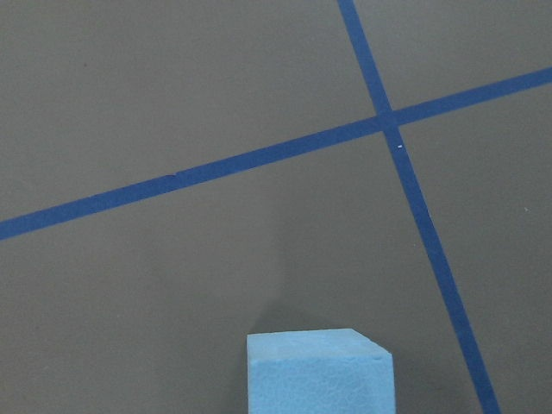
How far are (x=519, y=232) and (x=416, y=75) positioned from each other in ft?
0.376

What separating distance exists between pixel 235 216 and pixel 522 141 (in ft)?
0.605

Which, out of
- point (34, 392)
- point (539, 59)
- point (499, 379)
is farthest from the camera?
point (539, 59)

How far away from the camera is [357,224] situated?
0.233 metres

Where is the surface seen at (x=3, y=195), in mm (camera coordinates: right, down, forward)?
(-150, -7, 219)

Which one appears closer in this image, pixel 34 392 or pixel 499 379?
pixel 34 392

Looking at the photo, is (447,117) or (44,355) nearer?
(44,355)

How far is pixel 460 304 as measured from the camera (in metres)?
0.232

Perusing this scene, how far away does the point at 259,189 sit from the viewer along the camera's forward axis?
231 mm

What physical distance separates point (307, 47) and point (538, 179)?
164 millimetres

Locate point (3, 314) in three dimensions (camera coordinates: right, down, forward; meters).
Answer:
(-0.144, 0.056, 0.211)

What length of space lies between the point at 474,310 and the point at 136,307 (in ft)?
0.628

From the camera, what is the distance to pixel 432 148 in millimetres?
244

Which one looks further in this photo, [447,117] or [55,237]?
[447,117]

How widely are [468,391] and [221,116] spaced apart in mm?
212

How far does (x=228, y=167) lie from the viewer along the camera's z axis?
23.1cm

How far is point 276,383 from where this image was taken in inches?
6.18

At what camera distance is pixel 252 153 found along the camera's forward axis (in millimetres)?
234

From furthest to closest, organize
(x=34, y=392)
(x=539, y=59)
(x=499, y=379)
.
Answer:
(x=539, y=59)
(x=499, y=379)
(x=34, y=392)

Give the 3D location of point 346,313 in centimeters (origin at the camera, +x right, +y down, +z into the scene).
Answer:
(4.0, 5.9, 22.6)

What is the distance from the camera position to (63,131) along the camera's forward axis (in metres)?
0.227

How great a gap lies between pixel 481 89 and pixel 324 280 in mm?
157

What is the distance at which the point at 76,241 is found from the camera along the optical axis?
0.219m
